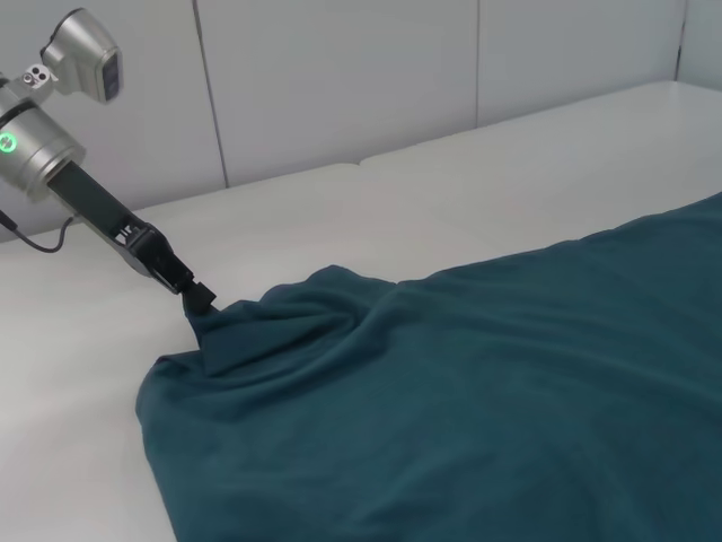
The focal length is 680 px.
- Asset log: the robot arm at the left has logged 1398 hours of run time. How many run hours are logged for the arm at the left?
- 1398 hours
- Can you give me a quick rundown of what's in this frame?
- A robot arm with a silver body and a dark gripper reaches in from the upper left over a white work surface. A large piece of dark teal fabric covers much of the surface, with one corner bunched up at the gripper. Pale wall panels run along the back.
- Looking at this photo, what's the depth of the spot at pixel (44, 221)? Reply in plain English.
- It's about 781 mm away.
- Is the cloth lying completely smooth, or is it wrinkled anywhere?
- It's mostly spread out but bunched and creased near its upper-left corner.
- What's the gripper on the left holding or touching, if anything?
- A corner of the teal fabric
- Taking depth into account, what's the distance between the point at (508, 395) and the spot at pixel (254, 17)? Reply in plain English.
- approx 545 mm
